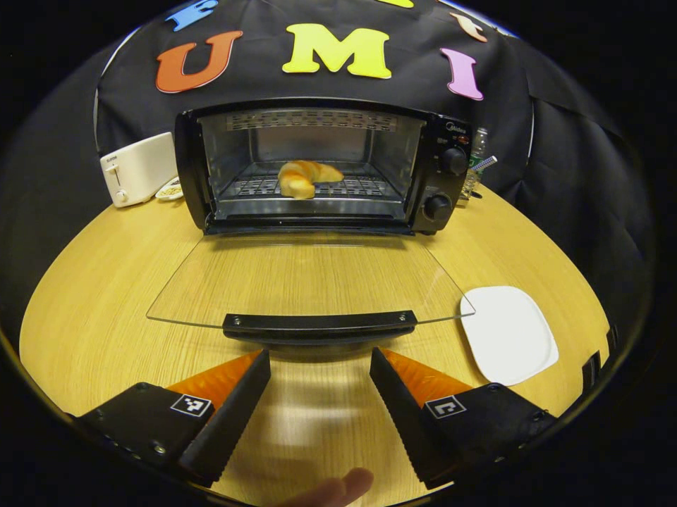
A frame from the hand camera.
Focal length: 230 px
**Question:** Say which is nearer to the lens: the white plate @ (509, 332) or pixel (448, 280). Tell me briefly.
**Answer:** The white plate @ (509, 332), I think.

**Question:** Say which is nearer to the lens: pixel (254, 177) or the croissant @ (306, 178). Tell me briefly.
**Answer:** The croissant @ (306, 178), I think.

**Question:** Say which is nearer to the lens: pixel (316, 339) or pixel (154, 253). Tell me briefly.
**Answer:** Pixel (316, 339), I think.

**Question:** Say which is nearer to the lens: pixel (244, 146) or pixel (489, 289). Tell me briefly.
**Answer:** Pixel (489, 289), I think.

**Question:** Depth reading at pixel (476, 274)? Use centimeters. Tell me briefly.
**Answer:** About 25.3 centimetres.

